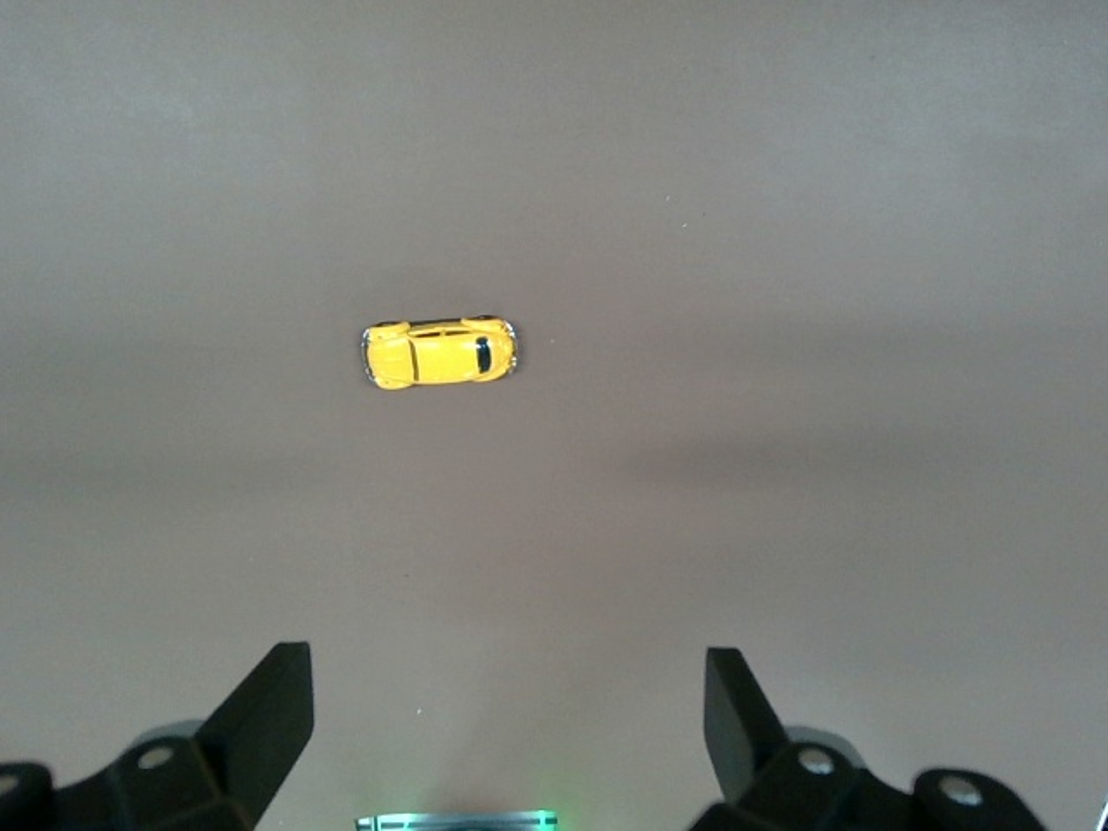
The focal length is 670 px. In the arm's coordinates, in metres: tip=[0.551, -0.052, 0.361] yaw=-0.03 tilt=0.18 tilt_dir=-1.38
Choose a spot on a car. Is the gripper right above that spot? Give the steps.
Car: at (440, 352)
Spot straight below the gripper: (519, 359)
Offset right in the image ≈ -0.054 m
Offset up in the image ≈ 0.014 m
Image right, in the arm's axes = (cos(yaw), sin(yaw)) = (cos(-0.03), sin(-0.03)) = (1.000, -0.030)
Image up, in the arm's axes = (-sin(yaw), cos(yaw)) = (0.030, 1.000)
Move = offset right × image right + offset up × image up = -0.054 × (1.000, -0.030) + 0.014 × (0.030, 1.000) = (-0.054, 0.016) m
Goal = tip + move = (0.551, -0.052) + (-0.054, 0.016) = (0.497, -0.036) m
Length of the move = √((-0.054)² + 0.016²) = 0.056 m
Lined up (within 0.02 m)? 0.056 ≥ 0.02, so no
